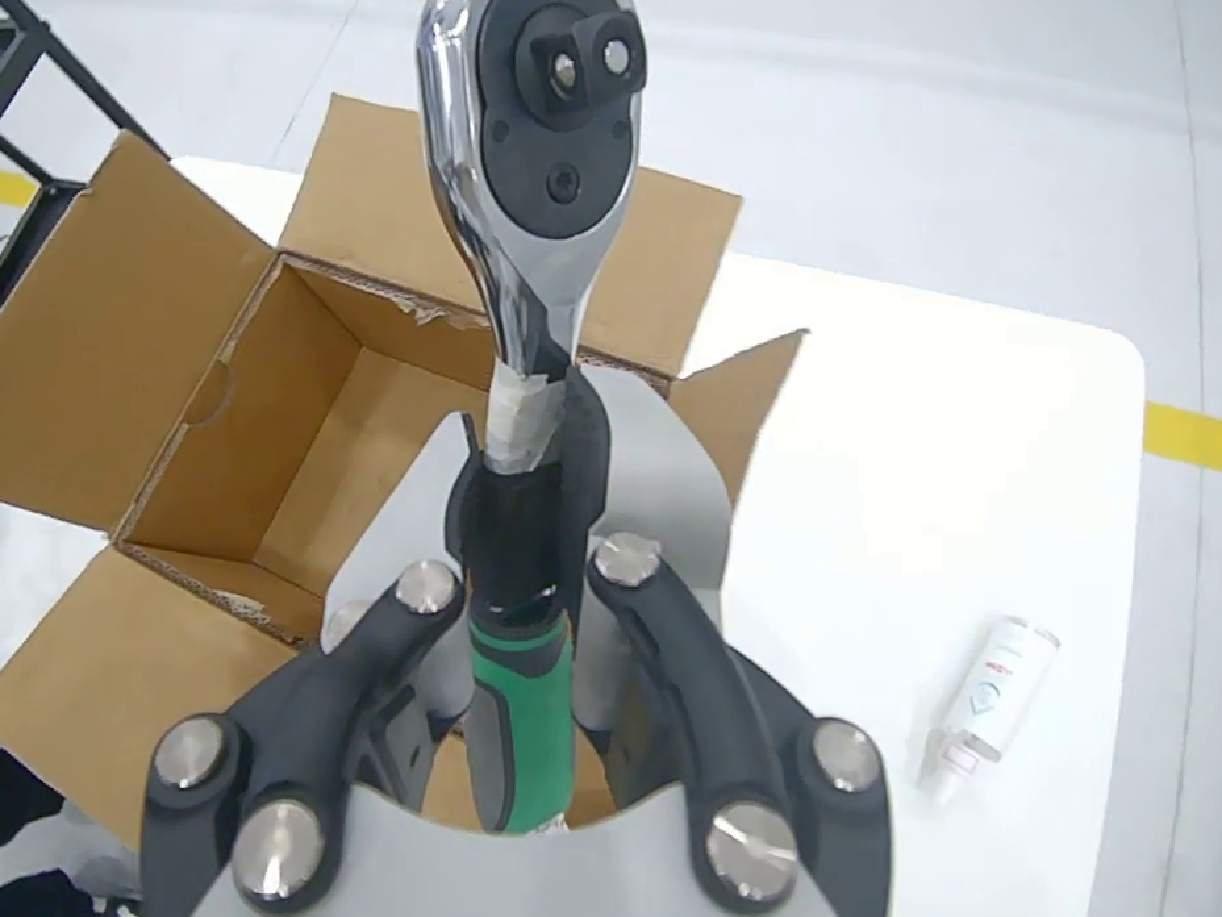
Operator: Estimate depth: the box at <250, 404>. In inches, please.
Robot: 18.4
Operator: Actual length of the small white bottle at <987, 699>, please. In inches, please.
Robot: 5.4
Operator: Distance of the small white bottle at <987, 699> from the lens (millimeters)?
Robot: 405
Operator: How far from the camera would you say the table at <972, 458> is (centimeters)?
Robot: 48.8
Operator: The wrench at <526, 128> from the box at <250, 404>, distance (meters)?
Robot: 0.429
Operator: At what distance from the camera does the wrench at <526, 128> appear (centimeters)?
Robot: 9.7
